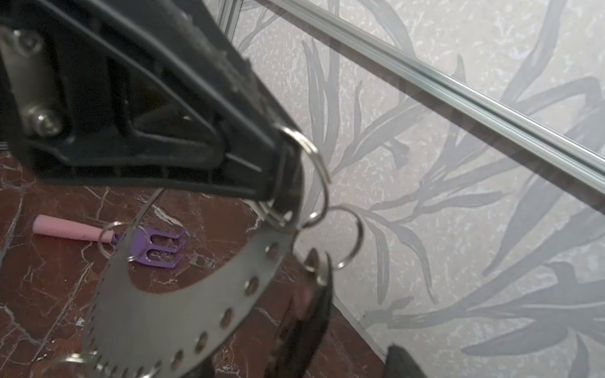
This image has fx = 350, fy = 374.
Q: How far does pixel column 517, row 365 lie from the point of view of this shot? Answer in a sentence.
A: Seen from the camera, pixel column 517, row 365 lies at a depth of 48.6 cm.
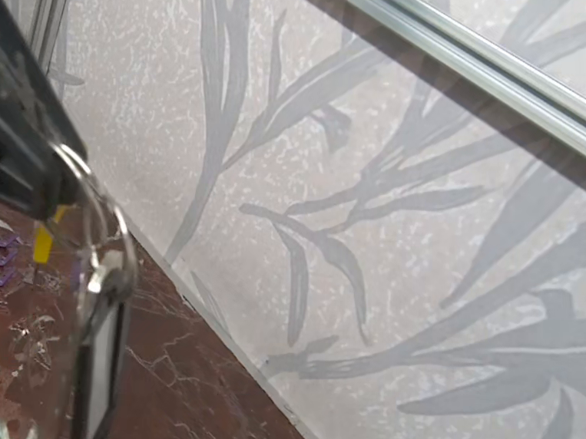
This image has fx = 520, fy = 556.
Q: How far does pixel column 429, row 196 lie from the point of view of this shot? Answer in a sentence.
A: Seen from the camera, pixel column 429, row 196 lies at a depth of 55.4 cm.
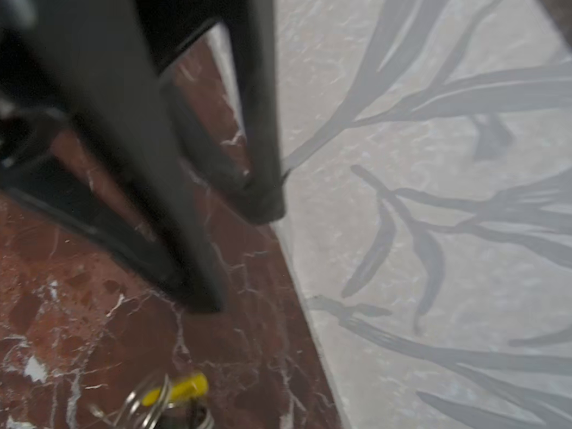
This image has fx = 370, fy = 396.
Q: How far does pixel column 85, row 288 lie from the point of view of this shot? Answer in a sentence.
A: Seen from the camera, pixel column 85, row 288 lies at a depth of 31.2 cm.
